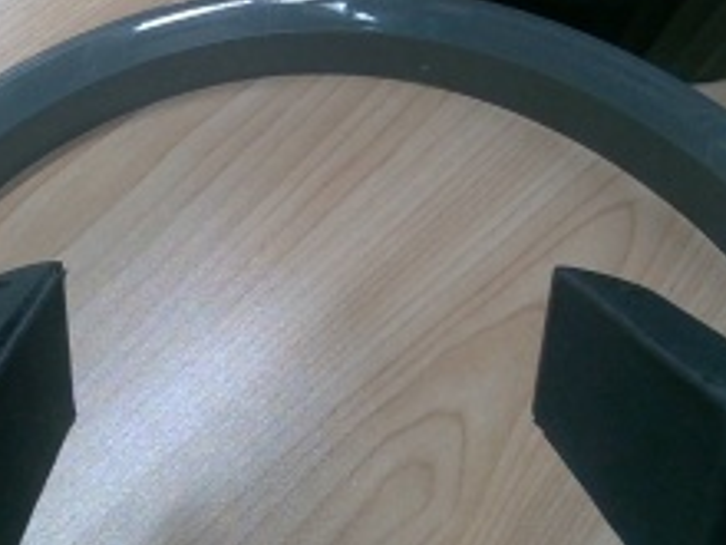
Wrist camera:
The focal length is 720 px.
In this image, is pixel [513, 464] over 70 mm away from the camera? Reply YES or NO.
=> YES
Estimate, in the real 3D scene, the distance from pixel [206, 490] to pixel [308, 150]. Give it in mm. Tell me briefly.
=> About 94 mm apart.
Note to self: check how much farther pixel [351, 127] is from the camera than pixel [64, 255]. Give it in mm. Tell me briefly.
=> Roughly 31 mm farther from the camera.
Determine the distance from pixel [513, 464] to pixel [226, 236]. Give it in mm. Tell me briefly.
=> approx 86 mm
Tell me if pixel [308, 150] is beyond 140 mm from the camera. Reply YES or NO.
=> YES
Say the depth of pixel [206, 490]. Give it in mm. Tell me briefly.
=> Maybe 150 mm.
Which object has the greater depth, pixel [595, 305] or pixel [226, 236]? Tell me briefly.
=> That's pixel [226, 236].
